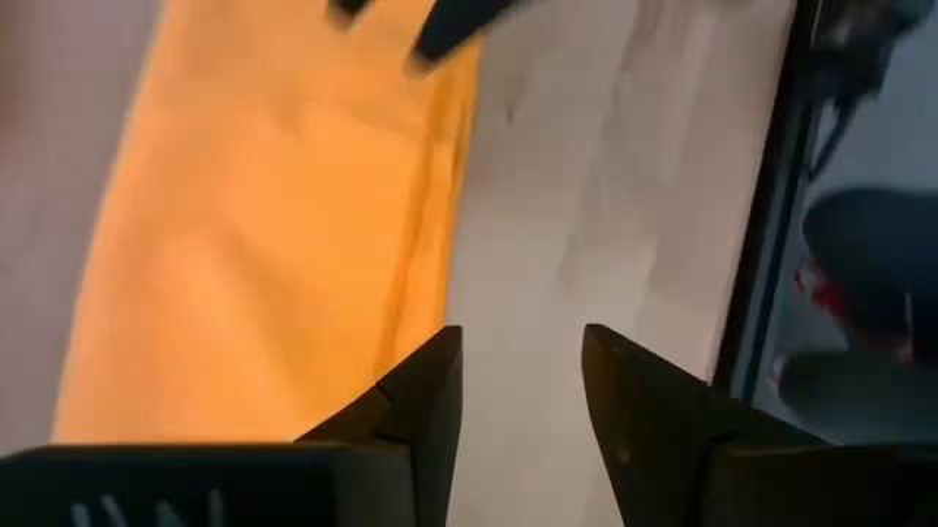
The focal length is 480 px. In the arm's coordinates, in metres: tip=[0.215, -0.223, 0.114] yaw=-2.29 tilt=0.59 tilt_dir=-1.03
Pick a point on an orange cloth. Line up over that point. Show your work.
Orange cloth: at (266, 284)
Spot straight below the gripper: (445, 361)
Offset right in the image ~ -0.083 m
Offset up in the image ~ 0.034 m
Image right, in the arm's axes = (cos(yaw), sin(yaw)) = (cos(-2.29), sin(-2.29)) = (-0.659, -0.752)
Image up, in the arm's axes = (-sin(yaw), cos(yaw)) = (0.752, -0.659)
Move = offset right * image right + offset up * image up = -0.083 * (-0.659, -0.752) + 0.034 * (0.752, -0.659) = (0.080, 0.040) m
Goal = tip + move = (0.215, -0.223) + (0.080, 0.040) = (0.295, -0.183) m
Length of the move = sqrt(0.080**2 + 0.040**2) = 0.089 m
Lined up before the move (within 0.02 m)? 0.089 >= 0.02, so no
